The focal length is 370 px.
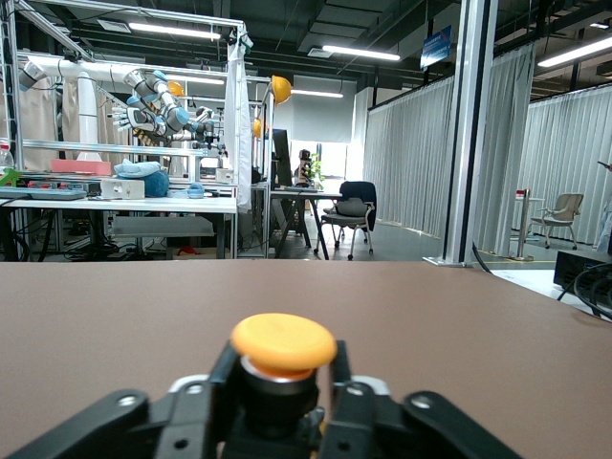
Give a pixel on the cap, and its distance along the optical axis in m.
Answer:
[283,342], 0.125 m

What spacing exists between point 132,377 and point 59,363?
0.183 feet

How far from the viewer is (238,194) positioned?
87.27 inches

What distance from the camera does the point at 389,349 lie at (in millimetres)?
297

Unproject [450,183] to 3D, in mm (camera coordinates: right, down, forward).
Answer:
(229, -81, 597)

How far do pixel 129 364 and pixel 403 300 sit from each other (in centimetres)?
28.1

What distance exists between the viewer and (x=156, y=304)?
36.3 centimetres

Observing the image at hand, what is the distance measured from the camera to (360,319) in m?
0.355

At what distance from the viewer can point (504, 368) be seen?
0.275 metres

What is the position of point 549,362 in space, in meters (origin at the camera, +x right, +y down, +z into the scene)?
(0.188, 0.101, 0.287)

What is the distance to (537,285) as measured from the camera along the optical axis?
55.0 centimetres

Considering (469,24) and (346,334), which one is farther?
(469,24)

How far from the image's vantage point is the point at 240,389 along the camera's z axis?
0.419ft

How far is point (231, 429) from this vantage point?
126 millimetres

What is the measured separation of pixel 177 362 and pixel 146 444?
0.536 ft

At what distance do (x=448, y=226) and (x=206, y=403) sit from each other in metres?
0.558

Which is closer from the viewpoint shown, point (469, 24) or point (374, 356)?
point (374, 356)

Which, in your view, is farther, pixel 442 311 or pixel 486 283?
pixel 486 283
